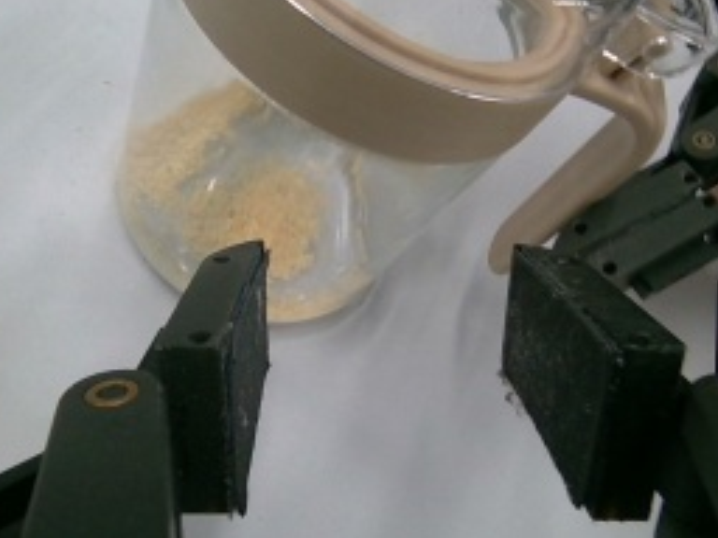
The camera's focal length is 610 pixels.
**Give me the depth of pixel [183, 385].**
Approximately 0.073 m

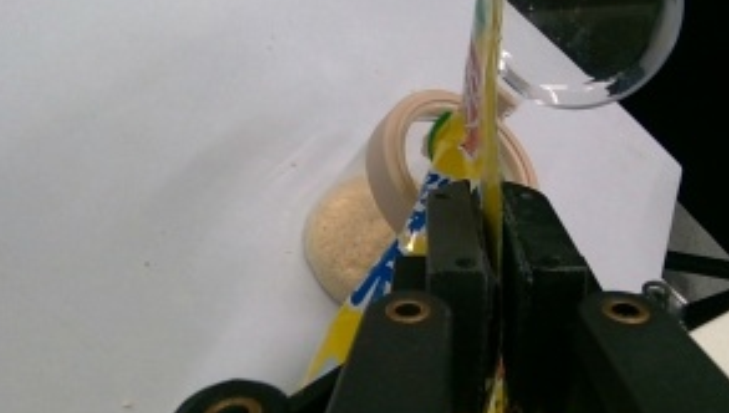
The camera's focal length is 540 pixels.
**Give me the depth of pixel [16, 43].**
Approximately 0.266 m

